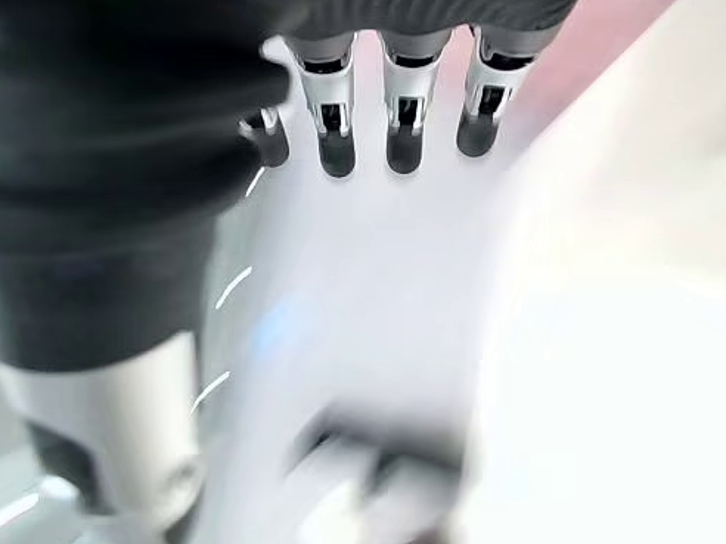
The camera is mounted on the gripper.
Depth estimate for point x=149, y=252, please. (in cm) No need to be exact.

~6 centimeters

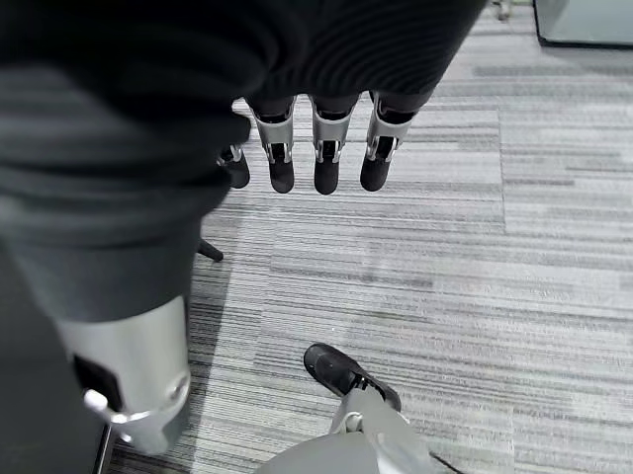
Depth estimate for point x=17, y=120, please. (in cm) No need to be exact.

~4 centimeters

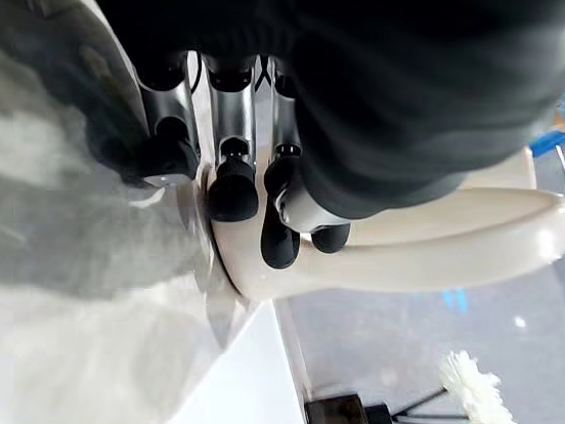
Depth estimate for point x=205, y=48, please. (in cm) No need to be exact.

~8 centimeters

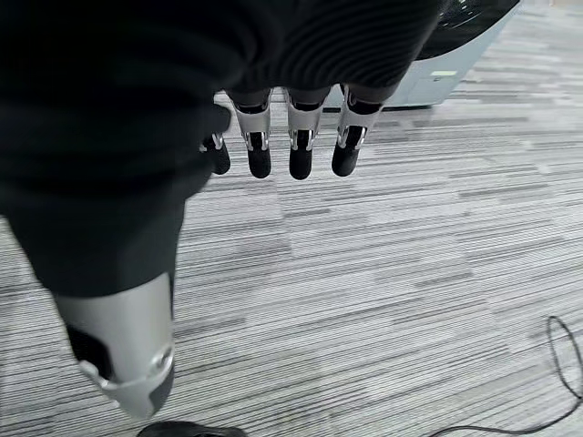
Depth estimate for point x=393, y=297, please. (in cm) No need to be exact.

~65 centimeters

